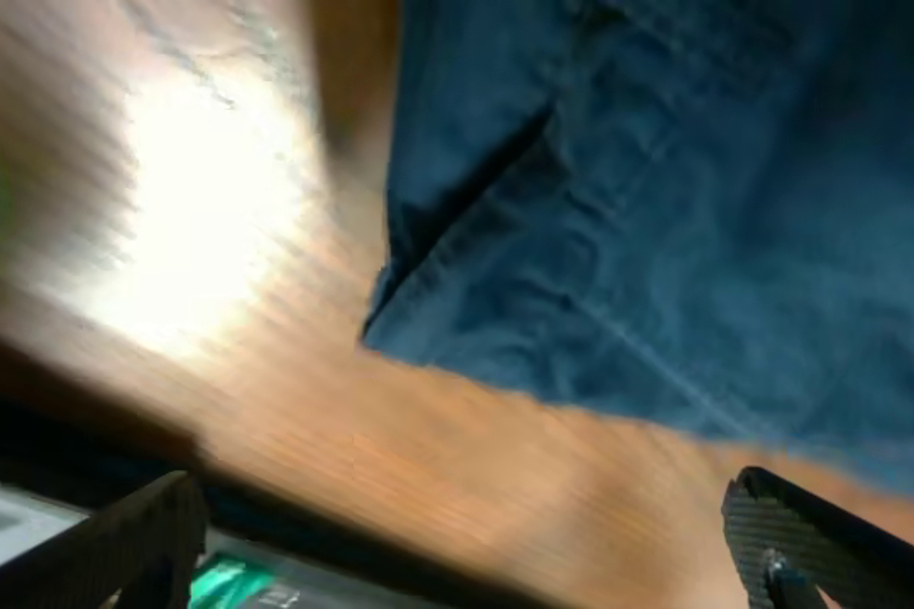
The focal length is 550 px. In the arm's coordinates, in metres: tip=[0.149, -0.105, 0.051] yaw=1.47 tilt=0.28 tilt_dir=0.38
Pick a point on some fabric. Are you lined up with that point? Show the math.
Fabric: at (696, 176)
Where the gripper would land: (432, 284)
Gap right in the picture ≈ 0.066 m
Gap up in the picture ≈ 0.025 m
Picture right, in the arm's axes = (cos(yaw), sin(yaw)) = (cos(1.47), sin(1.47)) = (0.101, 0.995)
Picture up, in the arm's axes = (-sin(yaw), cos(yaw)) = (-0.995, 0.101)
Move = gap right * picture right + gap up * picture up = 0.066 * (0.101, 0.995) + 0.025 * (-0.995, 0.101) = (-0.018, 0.068) m
New position = tip + move = (0.149, -0.105) + (-0.018, 0.068) = (0.131, -0.037) m
Length of the move = sqrt((-0.018)^2 + 0.068^2) = 0.070 m
Lined up (within 0.02 m)? 0.070 >= 0.02, so no
